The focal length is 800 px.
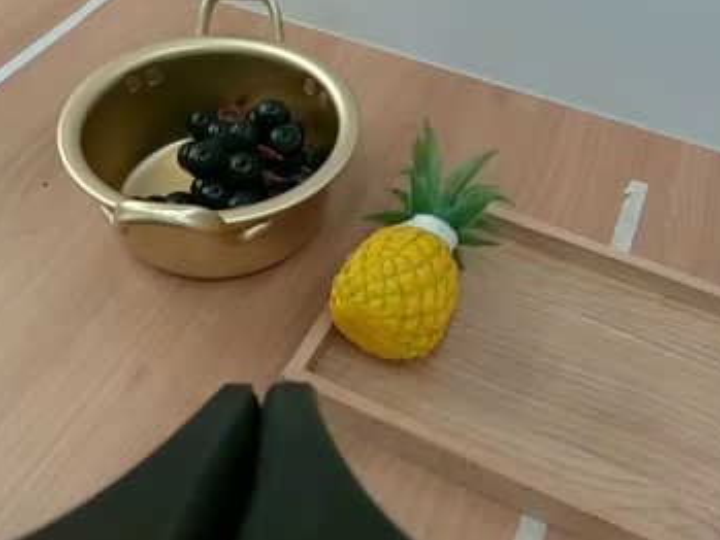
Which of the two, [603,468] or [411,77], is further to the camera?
[411,77]

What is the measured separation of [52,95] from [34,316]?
7.84 inches

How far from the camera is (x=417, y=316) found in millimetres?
377

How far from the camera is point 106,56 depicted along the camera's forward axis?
23.27 inches

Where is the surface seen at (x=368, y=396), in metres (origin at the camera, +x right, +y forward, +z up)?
(0.004, 0.403, -0.062)

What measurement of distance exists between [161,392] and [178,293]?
0.208ft

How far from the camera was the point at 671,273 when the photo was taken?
445 millimetres

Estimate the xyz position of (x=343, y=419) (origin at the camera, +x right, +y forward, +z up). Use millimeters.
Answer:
(-8, 392, -71)

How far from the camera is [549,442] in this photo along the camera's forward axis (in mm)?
391

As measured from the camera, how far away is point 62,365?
1.366 ft

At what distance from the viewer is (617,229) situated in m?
0.50

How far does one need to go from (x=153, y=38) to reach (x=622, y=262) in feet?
1.28

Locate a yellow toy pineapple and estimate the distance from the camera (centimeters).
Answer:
[407,277], 37.9 centimeters

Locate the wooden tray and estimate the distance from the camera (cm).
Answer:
[622, 411], 40.4 cm

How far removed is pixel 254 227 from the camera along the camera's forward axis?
0.41 metres

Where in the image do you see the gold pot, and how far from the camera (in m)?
(209, 161), 0.434 m

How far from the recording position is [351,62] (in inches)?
23.57

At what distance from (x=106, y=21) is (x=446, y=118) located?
0.939 feet

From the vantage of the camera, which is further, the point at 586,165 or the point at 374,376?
the point at 586,165
